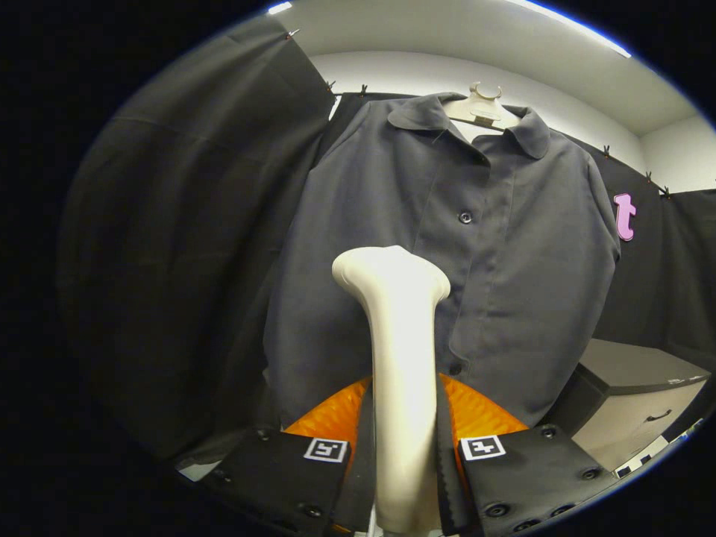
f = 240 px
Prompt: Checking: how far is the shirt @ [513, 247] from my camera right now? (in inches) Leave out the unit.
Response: 9.7

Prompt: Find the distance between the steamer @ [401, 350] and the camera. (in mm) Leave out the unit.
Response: 113

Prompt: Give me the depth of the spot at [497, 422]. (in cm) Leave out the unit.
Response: 7.0

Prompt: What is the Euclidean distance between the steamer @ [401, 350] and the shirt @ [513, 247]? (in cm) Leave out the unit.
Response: 22.4

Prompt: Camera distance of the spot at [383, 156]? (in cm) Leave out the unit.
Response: 30.1

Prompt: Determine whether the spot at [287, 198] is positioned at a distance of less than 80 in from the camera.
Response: Yes.

